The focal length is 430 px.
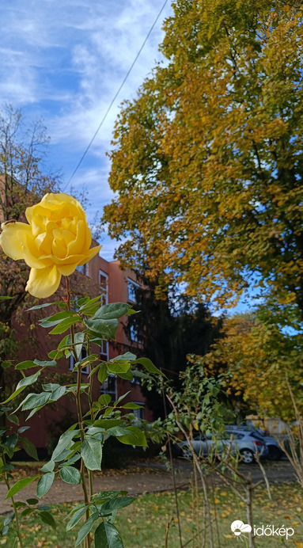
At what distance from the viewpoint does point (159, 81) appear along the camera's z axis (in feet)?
42.1

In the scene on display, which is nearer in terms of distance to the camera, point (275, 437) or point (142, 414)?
point (275, 437)

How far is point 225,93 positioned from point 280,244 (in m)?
3.54

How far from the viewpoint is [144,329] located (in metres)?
18.4

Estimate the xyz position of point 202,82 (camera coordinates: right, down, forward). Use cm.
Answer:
(112, -418, 947)

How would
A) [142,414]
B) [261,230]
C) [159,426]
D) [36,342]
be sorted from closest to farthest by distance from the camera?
[159,426] → [261,230] → [36,342] → [142,414]

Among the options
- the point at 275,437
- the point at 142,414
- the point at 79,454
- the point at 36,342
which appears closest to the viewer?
the point at 79,454

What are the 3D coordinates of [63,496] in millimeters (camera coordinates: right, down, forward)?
(-1724, 4373, 8500)

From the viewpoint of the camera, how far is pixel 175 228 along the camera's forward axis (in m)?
10.9

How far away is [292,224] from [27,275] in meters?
6.89

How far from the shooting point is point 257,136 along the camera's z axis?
823 cm

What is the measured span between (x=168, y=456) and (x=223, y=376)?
12.3m

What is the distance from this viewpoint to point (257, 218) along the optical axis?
921cm

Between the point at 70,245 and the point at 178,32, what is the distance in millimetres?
13432

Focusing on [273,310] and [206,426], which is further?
[273,310]

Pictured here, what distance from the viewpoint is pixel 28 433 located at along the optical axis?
15227 mm

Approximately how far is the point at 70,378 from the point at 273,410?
18.4 feet

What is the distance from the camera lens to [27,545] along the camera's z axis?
5137 mm

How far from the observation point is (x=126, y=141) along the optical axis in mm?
12680

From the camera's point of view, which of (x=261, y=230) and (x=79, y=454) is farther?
(x=261, y=230)

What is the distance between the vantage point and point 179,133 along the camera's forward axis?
10.0 metres

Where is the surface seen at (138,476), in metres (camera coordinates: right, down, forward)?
(-0.36, 5.68, 12.16)

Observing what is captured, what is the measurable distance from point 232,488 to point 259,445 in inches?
638
